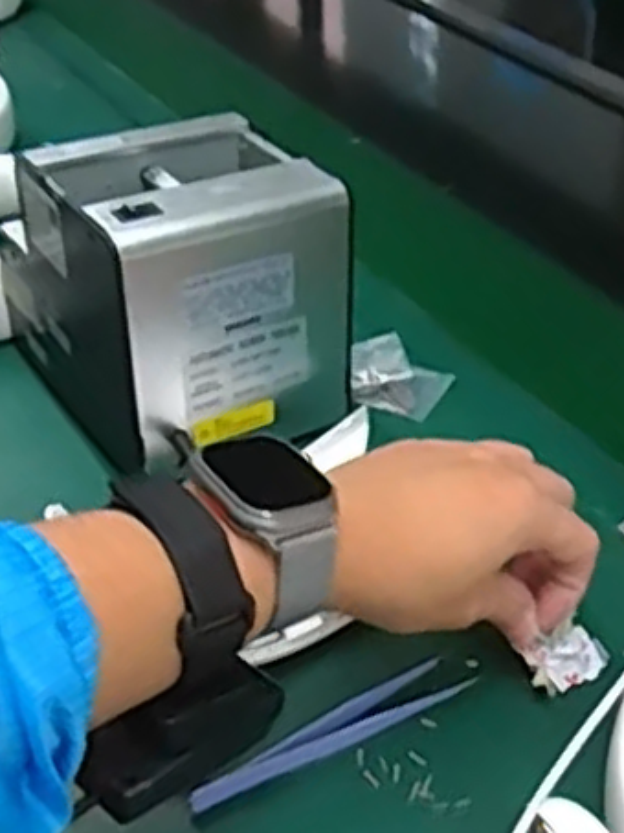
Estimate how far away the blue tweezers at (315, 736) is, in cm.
46.5
